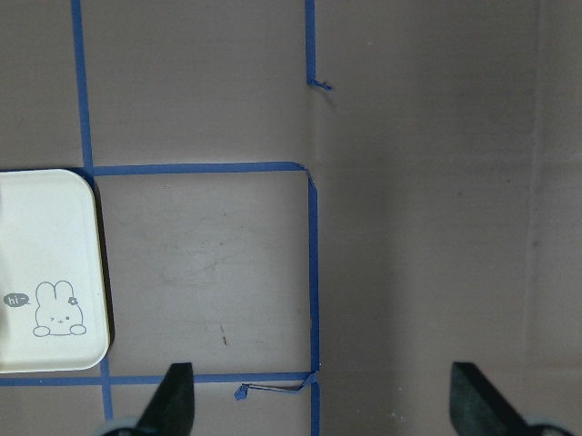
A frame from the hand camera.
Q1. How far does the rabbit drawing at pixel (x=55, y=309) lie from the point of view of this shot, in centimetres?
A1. Roughly 47.0 cm

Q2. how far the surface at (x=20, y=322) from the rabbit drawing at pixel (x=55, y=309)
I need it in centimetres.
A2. Roughly 4.4 cm

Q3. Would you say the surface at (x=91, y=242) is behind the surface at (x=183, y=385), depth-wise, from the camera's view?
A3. Yes

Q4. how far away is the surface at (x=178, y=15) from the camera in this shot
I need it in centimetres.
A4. Roughly 43.2 cm

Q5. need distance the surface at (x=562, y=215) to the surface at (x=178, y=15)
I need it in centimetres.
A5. Roughly 46.4 cm

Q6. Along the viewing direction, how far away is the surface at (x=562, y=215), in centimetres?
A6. Roughly 46.2 cm

